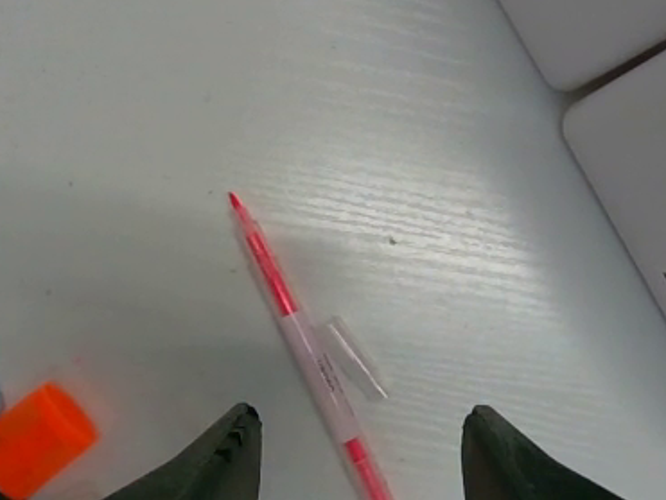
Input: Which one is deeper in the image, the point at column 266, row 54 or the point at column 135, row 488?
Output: point at column 266, row 54
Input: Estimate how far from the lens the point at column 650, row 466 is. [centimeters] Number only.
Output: 24.8
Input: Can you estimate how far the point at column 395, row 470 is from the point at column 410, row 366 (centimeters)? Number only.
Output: 3.7
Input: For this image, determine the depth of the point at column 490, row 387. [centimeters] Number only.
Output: 24.6
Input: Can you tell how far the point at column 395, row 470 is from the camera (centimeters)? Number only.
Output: 24.4
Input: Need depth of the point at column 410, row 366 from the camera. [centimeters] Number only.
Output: 24.5
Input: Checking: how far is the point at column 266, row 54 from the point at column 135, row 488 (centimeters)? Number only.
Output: 17.7
